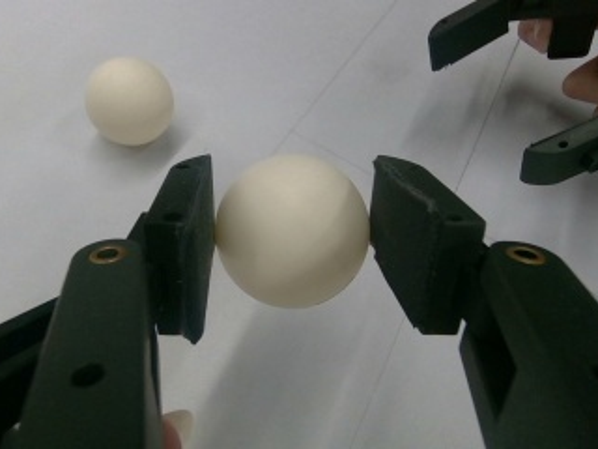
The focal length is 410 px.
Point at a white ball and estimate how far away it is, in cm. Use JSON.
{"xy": [292, 216], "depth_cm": 9.5}
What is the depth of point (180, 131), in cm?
21.2
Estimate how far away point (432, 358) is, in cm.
16.6
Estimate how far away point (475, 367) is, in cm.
7.5
